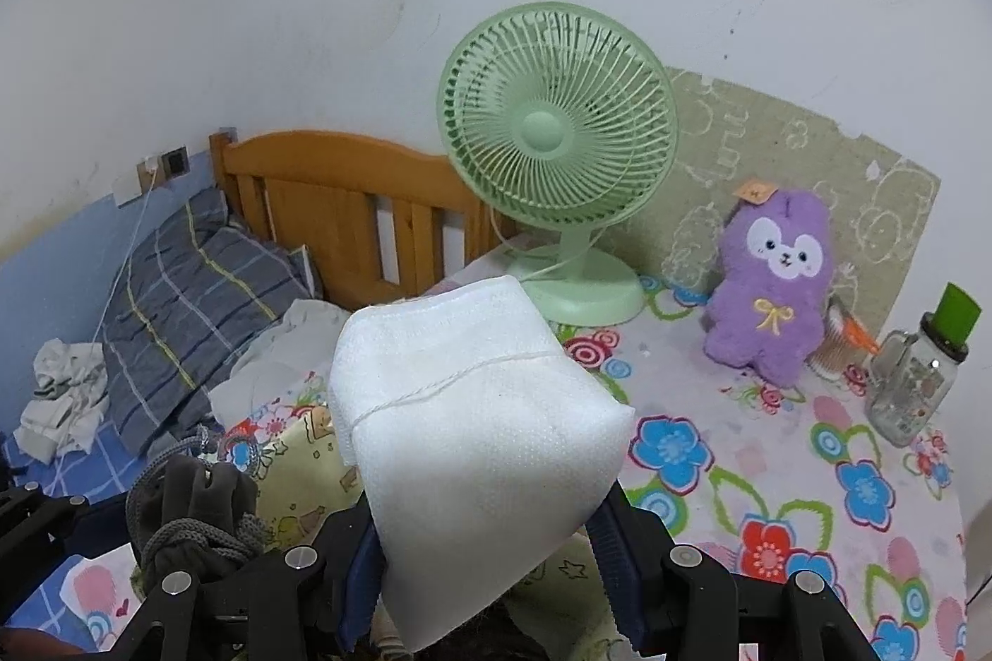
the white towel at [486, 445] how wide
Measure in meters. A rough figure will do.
0.06 meters
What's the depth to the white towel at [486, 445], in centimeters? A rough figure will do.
9 centimeters
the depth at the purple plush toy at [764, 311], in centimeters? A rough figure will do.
38 centimeters
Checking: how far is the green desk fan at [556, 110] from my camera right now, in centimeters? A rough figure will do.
30 centimeters
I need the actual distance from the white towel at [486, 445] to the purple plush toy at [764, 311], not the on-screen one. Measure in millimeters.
410 millimeters
